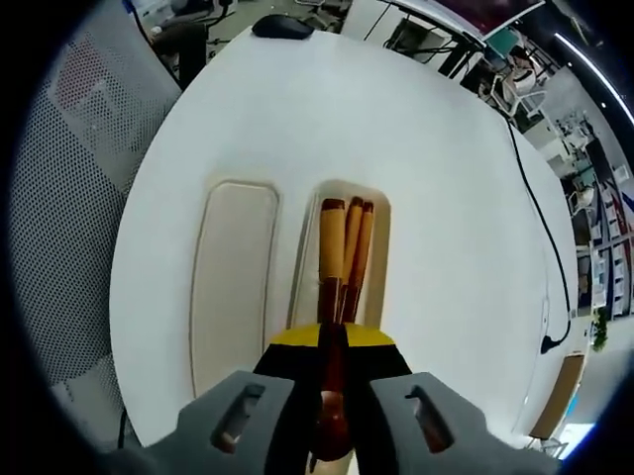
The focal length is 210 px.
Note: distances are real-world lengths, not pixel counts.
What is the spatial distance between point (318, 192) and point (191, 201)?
97 mm

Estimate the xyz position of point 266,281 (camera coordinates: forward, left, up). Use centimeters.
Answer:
(12.8, 3.9, -3.2)

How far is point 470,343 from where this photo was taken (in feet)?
0.486

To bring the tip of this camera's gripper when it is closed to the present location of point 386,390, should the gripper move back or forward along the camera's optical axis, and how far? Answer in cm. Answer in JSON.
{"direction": "back", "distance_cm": 7.6}

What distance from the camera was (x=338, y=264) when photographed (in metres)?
0.129

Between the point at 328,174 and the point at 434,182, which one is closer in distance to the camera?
the point at 328,174

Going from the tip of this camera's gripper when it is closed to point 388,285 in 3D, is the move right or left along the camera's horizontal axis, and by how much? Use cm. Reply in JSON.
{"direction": "right", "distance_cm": 3.4}

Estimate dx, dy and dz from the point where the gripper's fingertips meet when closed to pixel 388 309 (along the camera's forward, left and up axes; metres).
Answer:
(0.013, -0.033, -0.001)

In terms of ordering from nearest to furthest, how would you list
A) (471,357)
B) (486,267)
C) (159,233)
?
1. (159,233)
2. (471,357)
3. (486,267)

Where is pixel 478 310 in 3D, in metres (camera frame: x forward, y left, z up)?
(0.160, -0.153, -0.080)

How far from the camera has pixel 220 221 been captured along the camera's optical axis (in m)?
0.131

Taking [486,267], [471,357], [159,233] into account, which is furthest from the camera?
[486,267]

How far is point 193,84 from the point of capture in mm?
160

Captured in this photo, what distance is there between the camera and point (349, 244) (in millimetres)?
138

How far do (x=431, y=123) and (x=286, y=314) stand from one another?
26.4cm

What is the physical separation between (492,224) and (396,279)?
162 mm

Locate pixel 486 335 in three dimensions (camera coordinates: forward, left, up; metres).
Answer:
(0.155, -0.171, -0.112)

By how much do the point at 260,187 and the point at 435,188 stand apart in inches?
6.30

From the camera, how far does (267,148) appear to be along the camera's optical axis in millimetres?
155

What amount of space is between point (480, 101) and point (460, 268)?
1.432ft

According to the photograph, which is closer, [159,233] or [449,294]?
[159,233]

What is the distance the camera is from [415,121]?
0.684 feet

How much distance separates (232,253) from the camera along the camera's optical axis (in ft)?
0.419

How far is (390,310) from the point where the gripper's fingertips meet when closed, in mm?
37

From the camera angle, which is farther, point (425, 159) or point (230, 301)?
point (425, 159)

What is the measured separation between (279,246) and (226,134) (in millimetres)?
110

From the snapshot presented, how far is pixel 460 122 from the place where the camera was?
0.793 ft
